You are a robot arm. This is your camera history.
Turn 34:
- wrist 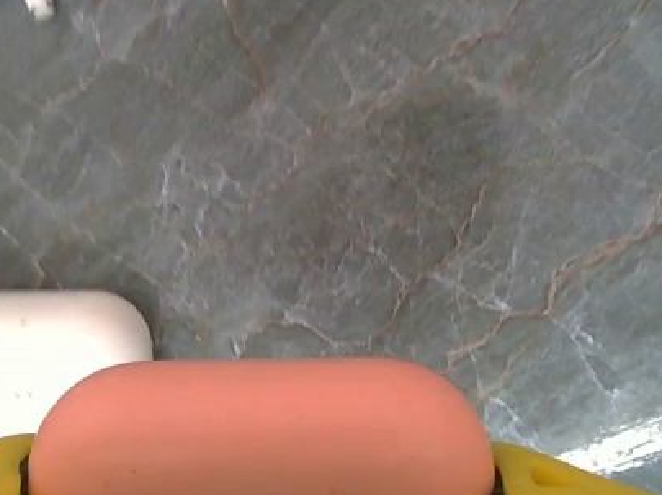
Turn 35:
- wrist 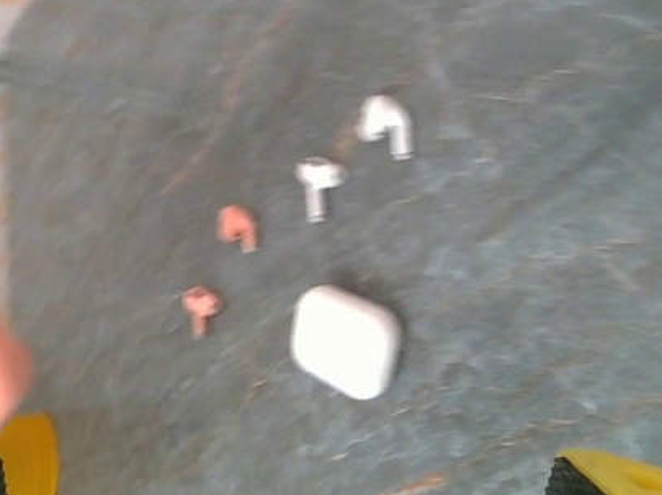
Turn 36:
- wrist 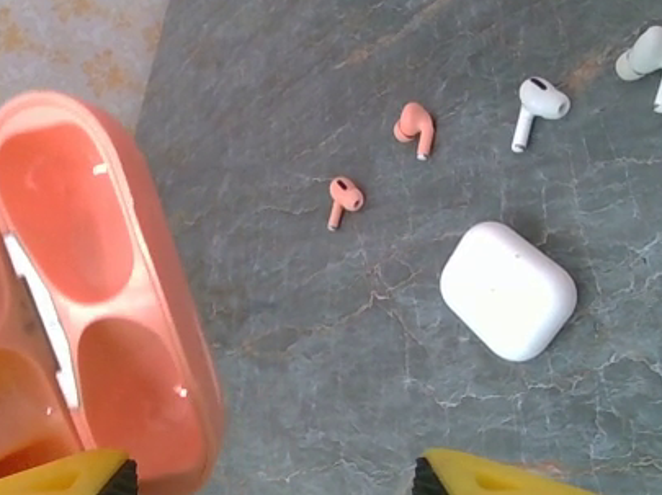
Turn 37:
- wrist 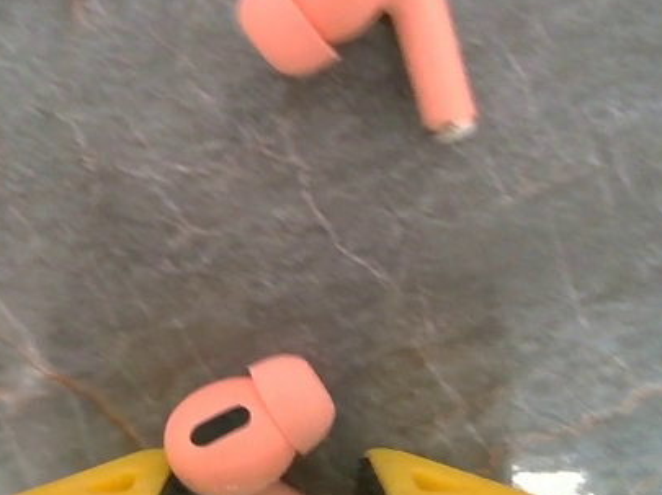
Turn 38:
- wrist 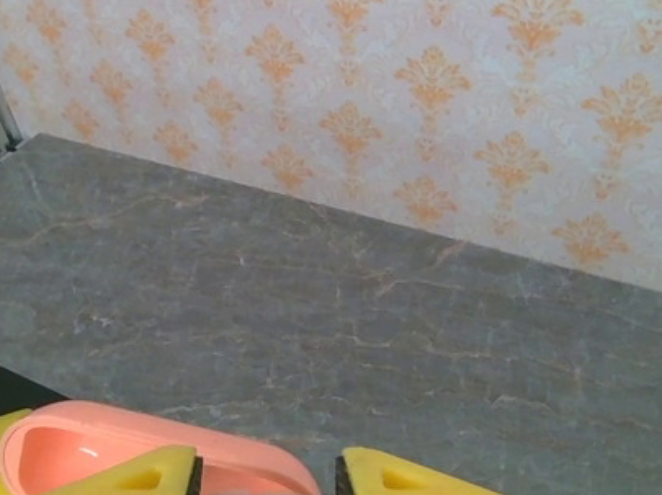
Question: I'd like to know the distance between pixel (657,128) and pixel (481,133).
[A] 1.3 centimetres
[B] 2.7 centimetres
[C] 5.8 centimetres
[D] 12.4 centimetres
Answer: D

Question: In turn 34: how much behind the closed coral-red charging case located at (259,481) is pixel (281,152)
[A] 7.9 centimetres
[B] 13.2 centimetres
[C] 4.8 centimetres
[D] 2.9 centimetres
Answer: A

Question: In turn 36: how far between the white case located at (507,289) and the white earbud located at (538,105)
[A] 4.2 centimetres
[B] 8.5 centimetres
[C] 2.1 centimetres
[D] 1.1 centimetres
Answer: B

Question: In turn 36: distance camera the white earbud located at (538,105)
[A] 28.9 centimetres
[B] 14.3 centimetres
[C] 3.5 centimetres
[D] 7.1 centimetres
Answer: A

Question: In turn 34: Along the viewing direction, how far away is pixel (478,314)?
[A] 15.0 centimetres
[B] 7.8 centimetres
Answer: A

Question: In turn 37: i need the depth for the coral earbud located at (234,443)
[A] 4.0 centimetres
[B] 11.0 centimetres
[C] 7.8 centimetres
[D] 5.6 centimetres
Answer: C

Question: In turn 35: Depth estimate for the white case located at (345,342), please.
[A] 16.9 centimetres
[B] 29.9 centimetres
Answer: B

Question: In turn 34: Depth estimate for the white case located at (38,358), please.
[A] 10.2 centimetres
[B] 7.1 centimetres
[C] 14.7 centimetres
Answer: C

